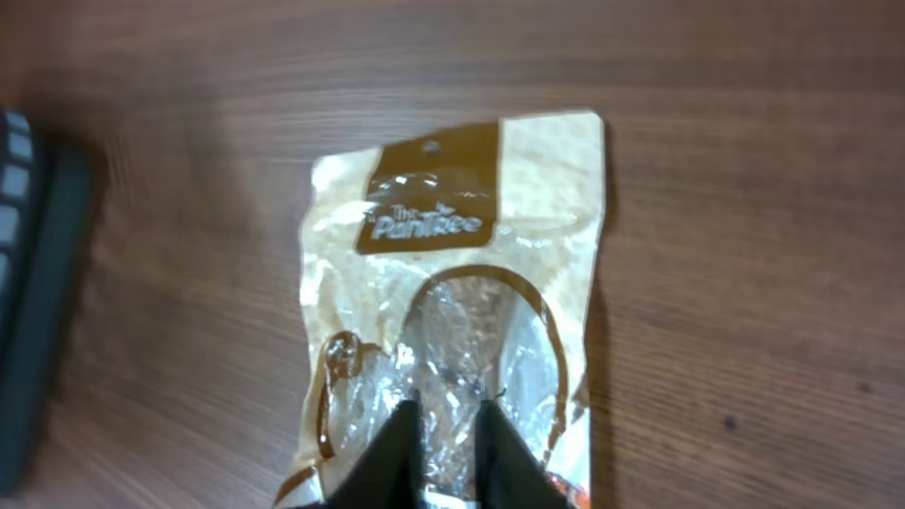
The snack packet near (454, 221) sits 134 mm from the gripper's fingertips.
